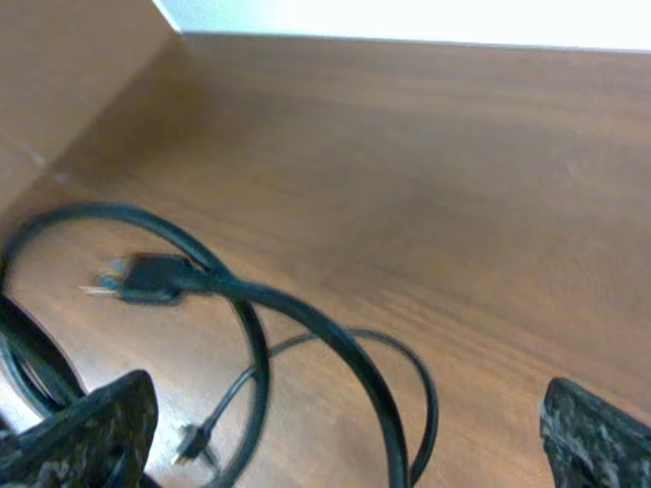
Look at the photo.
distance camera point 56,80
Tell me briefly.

86.7 centimetres.

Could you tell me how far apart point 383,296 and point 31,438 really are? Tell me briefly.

40.2 centimetres

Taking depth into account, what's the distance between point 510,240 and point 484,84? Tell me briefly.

About 24.3 centimetres apart.

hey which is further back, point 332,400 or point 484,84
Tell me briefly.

Point 484,84, by depth.

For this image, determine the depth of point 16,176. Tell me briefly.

Around 86.4 centimetres.

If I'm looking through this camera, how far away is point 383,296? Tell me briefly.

Roughly 45.5 centimetres.

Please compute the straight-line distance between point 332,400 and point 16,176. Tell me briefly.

Estimated: 78.9 centimetres.

